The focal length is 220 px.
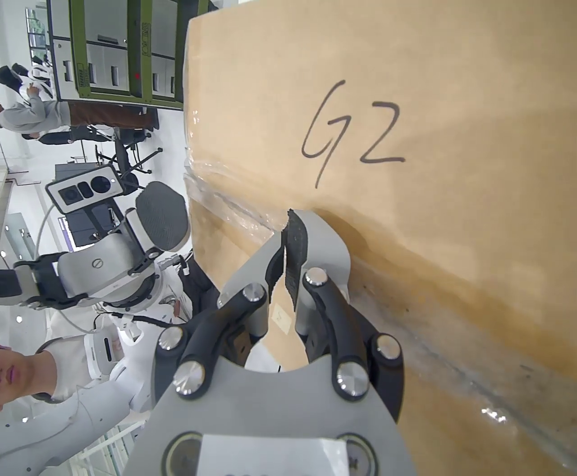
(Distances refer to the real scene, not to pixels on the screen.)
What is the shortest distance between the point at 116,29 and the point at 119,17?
0.234 ft

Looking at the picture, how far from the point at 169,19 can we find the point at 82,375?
187.2 centimetres

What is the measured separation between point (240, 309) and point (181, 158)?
2404mm

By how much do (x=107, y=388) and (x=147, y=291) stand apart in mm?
345

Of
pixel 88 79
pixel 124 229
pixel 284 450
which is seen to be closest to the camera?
pixel 284 450

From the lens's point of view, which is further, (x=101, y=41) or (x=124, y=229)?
(x=101, y=41)

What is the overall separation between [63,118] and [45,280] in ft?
8.94

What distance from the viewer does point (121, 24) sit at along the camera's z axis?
1.17m

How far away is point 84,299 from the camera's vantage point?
7.15 inches

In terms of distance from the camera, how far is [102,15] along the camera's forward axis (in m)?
1.09

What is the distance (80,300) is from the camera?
0.18m

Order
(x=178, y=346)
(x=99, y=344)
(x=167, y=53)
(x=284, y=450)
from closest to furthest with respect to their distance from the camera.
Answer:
(x=284, y=450), (x=178, y=346), (x=99, y=344), (x=167, y=53)

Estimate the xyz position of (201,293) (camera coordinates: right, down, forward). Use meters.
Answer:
(-0.304, 0.257, 0.871)

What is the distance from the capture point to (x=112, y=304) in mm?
237

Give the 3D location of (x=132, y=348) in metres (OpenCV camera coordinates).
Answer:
(-0.236, 0.194, 0.346)

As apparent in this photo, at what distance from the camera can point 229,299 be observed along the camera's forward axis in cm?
8.7

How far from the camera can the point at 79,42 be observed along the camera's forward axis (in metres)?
0.92

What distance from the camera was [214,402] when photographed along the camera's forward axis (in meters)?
0.05

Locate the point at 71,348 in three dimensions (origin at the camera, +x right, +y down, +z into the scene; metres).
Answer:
(-0.679, 0.394, 0.678)

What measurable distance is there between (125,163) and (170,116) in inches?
31.40

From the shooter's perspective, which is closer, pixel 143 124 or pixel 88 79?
pixel 88 79

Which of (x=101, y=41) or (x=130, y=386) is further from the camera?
(x=101, y=41)

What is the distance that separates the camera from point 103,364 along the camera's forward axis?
657 millimetres
